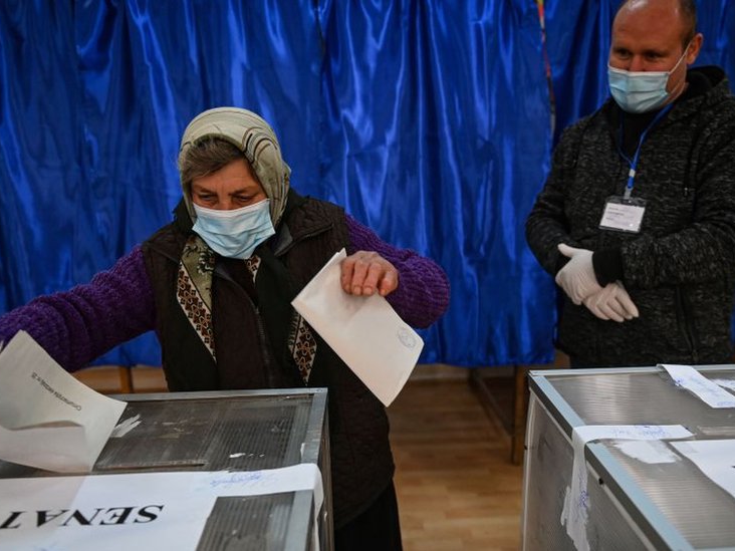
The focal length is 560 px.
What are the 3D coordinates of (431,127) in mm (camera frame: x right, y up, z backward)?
(254, 585, -2209)

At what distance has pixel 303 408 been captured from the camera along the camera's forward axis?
842mm

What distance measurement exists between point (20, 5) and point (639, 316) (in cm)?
234

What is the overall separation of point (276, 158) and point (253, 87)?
1.26 metres

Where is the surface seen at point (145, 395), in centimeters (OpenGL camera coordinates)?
(-36, -19, -92)

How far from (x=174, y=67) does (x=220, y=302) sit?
4.79 feet

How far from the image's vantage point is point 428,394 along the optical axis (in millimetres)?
2908

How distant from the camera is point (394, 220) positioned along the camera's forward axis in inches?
89.1

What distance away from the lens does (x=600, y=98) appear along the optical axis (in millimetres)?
2120

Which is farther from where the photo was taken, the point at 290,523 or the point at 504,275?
the point at 504,275

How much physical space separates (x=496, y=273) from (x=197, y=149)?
154 centimetres

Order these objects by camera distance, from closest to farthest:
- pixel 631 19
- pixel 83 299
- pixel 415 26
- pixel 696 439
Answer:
pixel 696 439 < pixel 83 299 < pixel 631 19 < pixel 415 26

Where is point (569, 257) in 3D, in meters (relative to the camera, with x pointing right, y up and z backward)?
(0.49, 0.04, -1.34)

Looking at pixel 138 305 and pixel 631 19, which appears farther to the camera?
pixel 631 19

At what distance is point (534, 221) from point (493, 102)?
827mm

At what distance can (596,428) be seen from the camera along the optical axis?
73cm

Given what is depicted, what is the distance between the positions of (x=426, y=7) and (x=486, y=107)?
17.0 inches

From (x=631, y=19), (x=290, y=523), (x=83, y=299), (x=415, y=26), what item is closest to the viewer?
(x=290, y=523)

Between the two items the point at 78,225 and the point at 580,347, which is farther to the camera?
the point at 78,225

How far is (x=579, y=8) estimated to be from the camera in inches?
80.8

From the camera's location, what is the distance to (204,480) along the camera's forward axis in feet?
2.17

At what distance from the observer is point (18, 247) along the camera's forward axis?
2.26m

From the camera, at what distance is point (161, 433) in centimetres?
80
